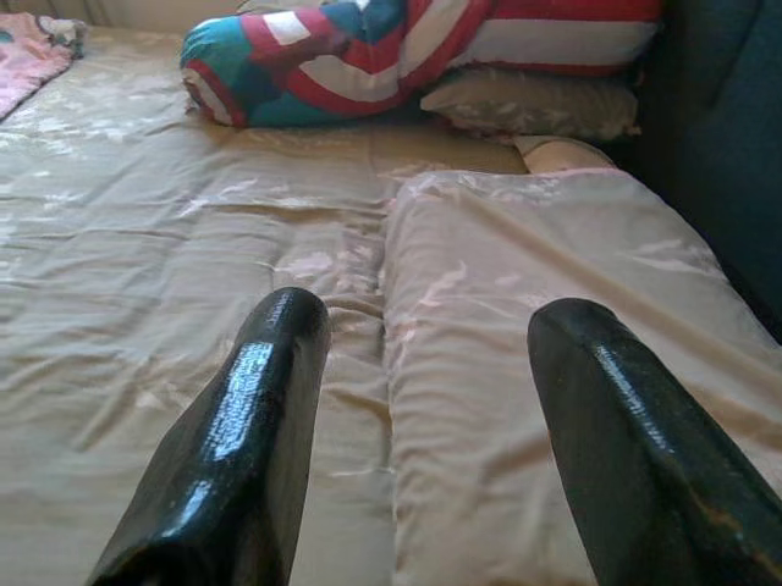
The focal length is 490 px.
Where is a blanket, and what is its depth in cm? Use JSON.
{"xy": [343, 60], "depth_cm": 90.9}
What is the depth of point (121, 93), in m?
1.042
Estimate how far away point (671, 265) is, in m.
0.538
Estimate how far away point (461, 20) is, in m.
0.836
